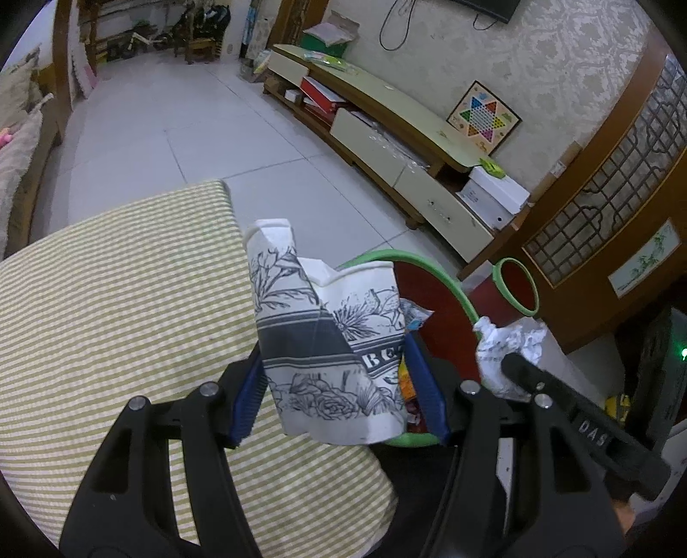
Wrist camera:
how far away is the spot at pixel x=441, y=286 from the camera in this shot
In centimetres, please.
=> 36.8 centimetres.
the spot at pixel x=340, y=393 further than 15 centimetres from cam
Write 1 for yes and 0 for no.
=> 0
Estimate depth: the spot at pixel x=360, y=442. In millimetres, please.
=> 75 millimetres.
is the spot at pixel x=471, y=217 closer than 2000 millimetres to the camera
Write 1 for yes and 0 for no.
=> 1
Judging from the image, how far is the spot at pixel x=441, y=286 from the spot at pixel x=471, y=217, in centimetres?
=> 70.4 centimetres.
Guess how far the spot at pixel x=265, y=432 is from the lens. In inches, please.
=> 8.1 inches.
